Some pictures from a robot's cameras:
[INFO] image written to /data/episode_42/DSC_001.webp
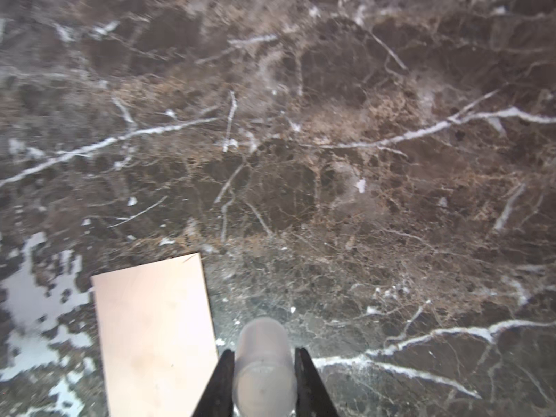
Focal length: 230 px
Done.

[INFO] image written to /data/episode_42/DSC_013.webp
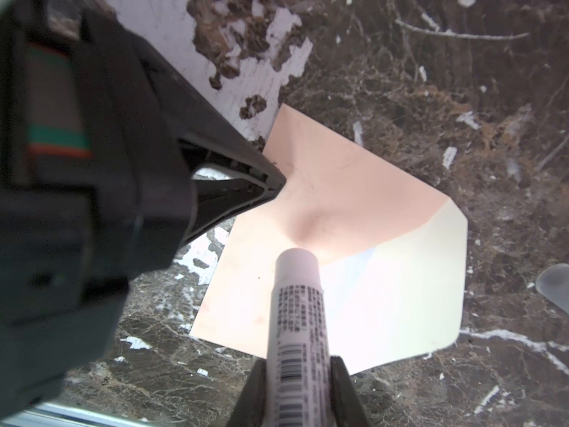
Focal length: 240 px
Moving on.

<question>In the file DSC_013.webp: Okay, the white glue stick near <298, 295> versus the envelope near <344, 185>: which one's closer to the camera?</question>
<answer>The white glue stick</answer>
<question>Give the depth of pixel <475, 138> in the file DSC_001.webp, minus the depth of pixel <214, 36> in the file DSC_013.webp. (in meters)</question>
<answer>0.099 m</answer>
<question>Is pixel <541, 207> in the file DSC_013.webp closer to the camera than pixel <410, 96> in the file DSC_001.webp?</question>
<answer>Yes</answer>
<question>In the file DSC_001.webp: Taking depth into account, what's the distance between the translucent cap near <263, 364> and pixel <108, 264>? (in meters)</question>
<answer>0.211 m</answer>
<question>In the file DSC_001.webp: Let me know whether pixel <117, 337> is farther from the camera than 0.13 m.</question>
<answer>Yes</answer>
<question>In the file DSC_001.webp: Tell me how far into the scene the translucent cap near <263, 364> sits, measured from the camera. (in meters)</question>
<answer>0.081 m</answer>
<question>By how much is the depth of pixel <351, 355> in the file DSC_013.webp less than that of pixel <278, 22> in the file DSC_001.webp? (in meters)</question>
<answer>0.038 m</answer>
